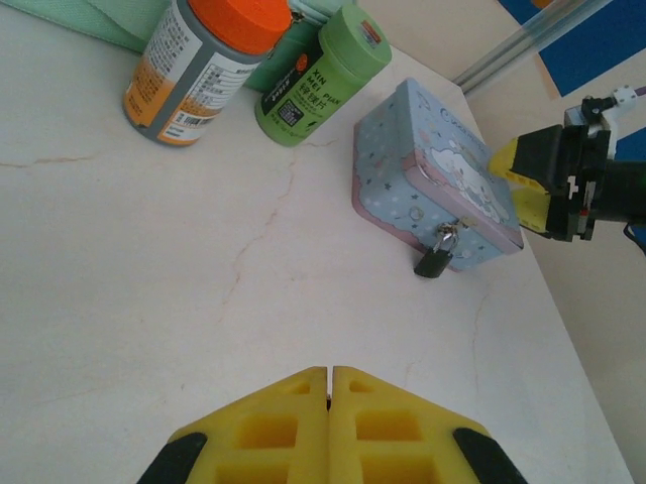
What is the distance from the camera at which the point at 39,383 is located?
0.17m

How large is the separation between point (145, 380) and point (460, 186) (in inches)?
11.35

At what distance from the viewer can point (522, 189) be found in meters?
0.44

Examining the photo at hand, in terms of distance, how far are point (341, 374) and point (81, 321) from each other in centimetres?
15.5

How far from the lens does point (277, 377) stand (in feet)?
0.79

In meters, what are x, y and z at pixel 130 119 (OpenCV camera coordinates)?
(-0.118, -0.074, 0.241)

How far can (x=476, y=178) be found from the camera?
38.8 centimetres

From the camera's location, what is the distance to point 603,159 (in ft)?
1.10

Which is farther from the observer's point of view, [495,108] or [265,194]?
[495,108]

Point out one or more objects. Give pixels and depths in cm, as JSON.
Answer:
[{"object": "green bottle", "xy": [323, 82], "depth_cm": 27.8}, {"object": "orange-capped bottle", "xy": [203, 61], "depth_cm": 19.9}, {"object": "small dark padlock", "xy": [434, 262], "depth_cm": 37.9}, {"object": "light-blue cartoon tin", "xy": [424, 171], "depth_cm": 31.9}]

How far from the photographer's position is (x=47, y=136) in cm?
20.8

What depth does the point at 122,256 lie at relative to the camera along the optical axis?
0.686 ft

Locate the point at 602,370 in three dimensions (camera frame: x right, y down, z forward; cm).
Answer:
(43.6, 20.5, 61.5)

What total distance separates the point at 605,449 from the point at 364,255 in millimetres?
463

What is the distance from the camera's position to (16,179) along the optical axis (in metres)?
0.19

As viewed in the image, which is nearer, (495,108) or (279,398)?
(279,398)

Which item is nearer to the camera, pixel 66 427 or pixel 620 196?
pixel 66 427

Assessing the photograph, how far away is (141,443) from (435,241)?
29.4 cm
